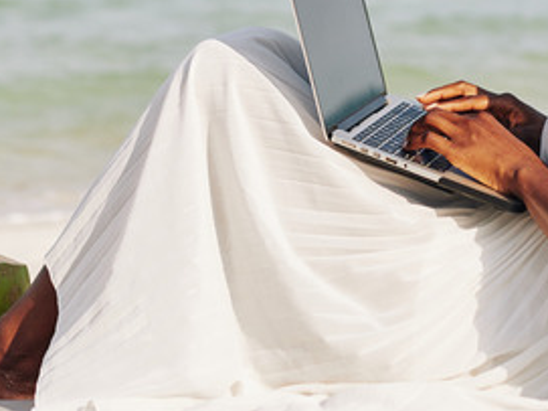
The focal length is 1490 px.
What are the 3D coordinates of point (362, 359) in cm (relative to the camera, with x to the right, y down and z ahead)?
(15, 26, 259)

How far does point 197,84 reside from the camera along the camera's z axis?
104 inches

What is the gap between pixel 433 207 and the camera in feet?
9.01

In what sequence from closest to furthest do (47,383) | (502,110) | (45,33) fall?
1. (47,383)
2. (502,110)
3. (45,33)

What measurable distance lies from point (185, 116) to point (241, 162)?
0.42ft

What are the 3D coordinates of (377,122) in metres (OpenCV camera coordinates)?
(0.20, -0.16, 2.86)

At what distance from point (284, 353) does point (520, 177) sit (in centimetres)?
51

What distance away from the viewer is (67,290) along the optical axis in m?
2.70

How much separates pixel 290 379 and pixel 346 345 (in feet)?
0.41

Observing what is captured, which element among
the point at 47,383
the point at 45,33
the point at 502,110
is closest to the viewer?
the point at 47,383

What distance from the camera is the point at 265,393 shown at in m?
2.61

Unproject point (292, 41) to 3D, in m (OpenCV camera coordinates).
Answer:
(0.04, -0.32, 2.93)

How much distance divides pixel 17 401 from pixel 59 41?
33.1ft

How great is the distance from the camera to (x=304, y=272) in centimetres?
261

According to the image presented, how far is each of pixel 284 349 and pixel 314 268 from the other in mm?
151

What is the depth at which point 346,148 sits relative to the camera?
2.70 meters

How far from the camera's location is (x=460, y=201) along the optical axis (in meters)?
2.80

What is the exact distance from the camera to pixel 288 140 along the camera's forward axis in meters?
2.66

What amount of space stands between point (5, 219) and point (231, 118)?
5068 millimetres

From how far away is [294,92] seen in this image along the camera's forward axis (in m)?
2.74

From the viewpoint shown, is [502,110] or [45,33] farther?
[45,33]

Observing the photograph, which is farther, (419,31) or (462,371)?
(419,31)
